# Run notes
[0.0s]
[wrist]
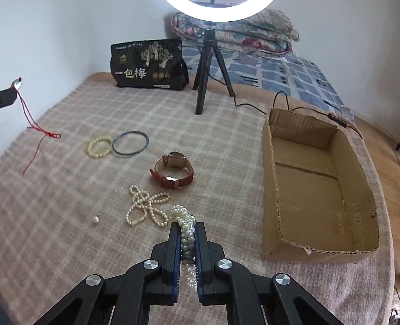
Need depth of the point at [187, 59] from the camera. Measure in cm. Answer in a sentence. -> The camera sees the point at [187, 59] at a depth of 78.6 centimeters.
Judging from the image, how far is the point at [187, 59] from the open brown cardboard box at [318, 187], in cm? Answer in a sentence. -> The estimated distance from the open brown cardboard box at [318, 187] to the point at [187, 59] is 77.5 centimeters.
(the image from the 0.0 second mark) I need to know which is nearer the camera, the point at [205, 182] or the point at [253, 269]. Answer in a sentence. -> Out of the point at [205, 182] and the point at [253, 269], closest to the camera is the point at [253, 269].
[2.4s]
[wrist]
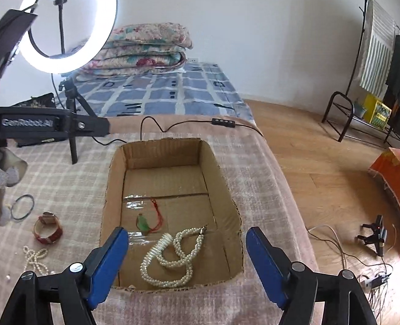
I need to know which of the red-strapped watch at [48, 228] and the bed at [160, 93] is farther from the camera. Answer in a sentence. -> In this photo, of the red-strapped watch at [48, 228] and the bed at [160, 93], the more distant one is the bed.
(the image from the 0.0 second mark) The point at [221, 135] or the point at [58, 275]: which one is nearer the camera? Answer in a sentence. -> Of the point at [221, 135] and the point at [58, 275], the camera is closer to the point at [58, 275].
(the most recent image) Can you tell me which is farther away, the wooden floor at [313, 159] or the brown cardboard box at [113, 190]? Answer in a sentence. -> Of the wooden floor at [313, 159] and the brown cardboard box at [113, 190], the one with the larger depth is the wooden floor.
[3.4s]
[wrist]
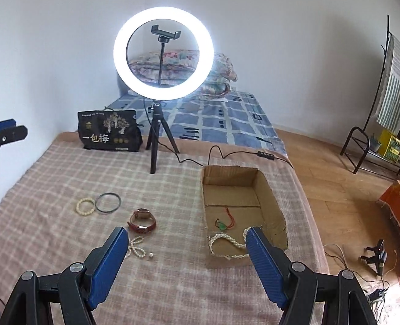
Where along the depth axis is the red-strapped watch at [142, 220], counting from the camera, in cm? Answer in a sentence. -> In this image, the depth of the red-strapped watch at [142, 220] is roughly 40.4 centimeters.
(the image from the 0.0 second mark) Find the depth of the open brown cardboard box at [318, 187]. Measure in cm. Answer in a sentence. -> The open brown cardboard box at [318, 187] sits 27.1 centimeters from the camera.
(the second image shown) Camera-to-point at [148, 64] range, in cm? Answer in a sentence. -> The depth at the point at [148, 64] is 96.7 centimeters.
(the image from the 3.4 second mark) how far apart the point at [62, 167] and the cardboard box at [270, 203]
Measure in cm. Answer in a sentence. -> The Euclidean distance from the point at [62, 167] to the cardboard box at [270, 203] measures 65.4 centimeters.
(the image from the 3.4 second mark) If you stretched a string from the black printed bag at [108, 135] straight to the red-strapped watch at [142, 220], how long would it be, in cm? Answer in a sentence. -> From the black printed bag at [108, 135] to the red-strapped watch at [142, 220] it is 34.9 centimeters.
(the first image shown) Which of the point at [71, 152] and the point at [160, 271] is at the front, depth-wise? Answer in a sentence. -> Of the point at [71, 152] and the point at [160, 271], nearest the camera position is the point at [160, 271].
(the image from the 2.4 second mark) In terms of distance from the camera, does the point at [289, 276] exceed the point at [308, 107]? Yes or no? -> no
